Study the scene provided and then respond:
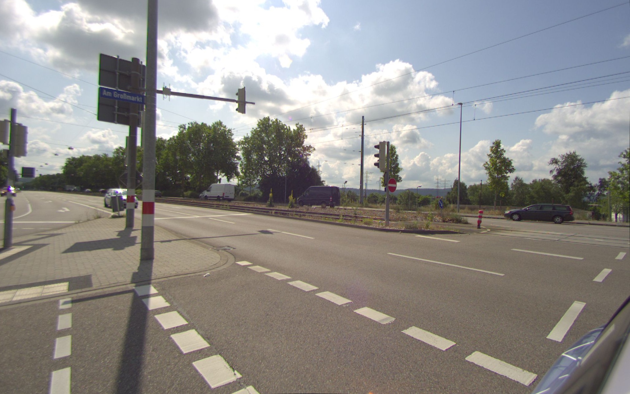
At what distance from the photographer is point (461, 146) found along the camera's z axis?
3730 cm

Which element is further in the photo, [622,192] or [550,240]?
[622,192]

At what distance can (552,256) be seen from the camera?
300 inches

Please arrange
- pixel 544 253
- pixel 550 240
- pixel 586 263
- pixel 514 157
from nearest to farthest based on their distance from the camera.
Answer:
pixel 586 263, pixel 544 253, pixel 550 240, pixel 514 157

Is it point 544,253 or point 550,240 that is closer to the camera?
point 544,253

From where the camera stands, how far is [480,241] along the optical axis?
9.73 m

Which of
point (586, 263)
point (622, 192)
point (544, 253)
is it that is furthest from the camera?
point (622, 192)

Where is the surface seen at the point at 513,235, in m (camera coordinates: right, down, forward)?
(7.15, 1.44, 11.47)

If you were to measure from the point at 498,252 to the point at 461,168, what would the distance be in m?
32.2

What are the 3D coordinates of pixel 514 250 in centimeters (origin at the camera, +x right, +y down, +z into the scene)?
(521, 141, 834)

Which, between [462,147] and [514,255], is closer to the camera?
[514,255]

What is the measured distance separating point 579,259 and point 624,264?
745 millimetres

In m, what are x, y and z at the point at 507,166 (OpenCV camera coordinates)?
(20.93, -2.77, 34.72)

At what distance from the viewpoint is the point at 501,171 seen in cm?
3515

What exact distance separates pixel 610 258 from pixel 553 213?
21.6 meters

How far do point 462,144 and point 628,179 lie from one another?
14288 mm

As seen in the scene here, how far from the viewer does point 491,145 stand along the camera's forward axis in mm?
36106

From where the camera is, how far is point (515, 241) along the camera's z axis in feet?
33.0

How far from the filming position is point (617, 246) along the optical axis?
925 centimetres

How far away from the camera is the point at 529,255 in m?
7.56

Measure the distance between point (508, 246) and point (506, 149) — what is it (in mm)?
31660

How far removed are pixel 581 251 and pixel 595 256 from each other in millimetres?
679

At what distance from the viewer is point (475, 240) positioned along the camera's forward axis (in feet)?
32.6
